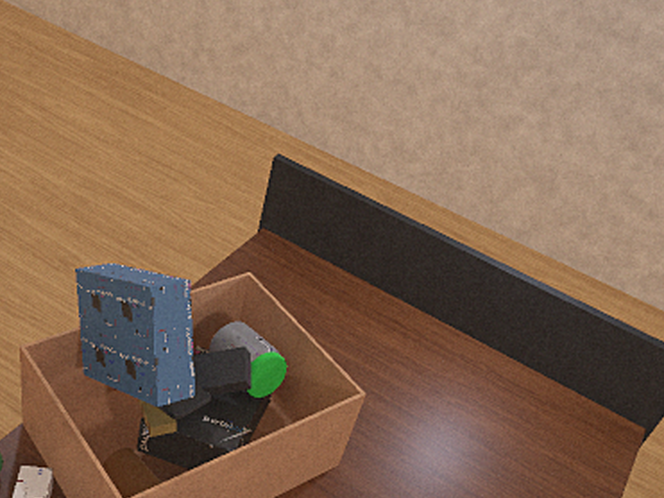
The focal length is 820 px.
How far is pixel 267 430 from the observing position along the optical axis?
130.7cm

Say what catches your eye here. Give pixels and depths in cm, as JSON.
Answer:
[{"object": "jar", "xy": [260, 357], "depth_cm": 121.2}]

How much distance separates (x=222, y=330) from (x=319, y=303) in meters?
0.36

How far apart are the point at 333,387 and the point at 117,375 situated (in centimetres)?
33.2

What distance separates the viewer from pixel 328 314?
5.166 ft

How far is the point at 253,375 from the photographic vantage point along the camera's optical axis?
120.4 centimetres

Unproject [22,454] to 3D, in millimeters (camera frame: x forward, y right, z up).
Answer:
(1162, -461, -306)

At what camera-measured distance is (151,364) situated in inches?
40.61

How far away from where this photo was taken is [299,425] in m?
1.12

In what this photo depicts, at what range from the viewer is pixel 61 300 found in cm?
266.9

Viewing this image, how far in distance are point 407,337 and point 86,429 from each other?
0.64m

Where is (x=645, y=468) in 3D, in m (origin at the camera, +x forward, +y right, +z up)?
(2.691, 0.995, -0.710)

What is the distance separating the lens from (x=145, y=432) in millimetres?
1147

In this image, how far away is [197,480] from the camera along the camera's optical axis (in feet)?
3.37
